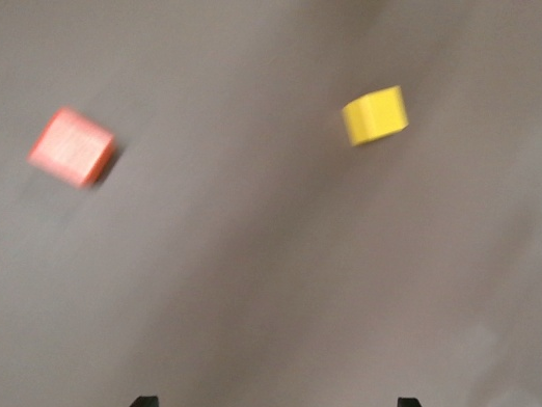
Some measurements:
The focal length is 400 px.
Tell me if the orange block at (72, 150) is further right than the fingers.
Nope.
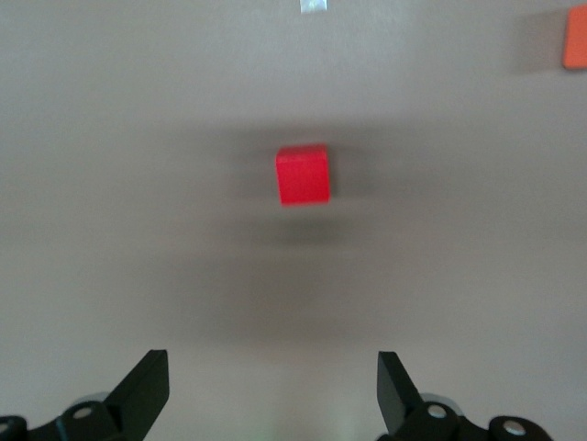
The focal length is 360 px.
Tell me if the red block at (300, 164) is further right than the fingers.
Yep.
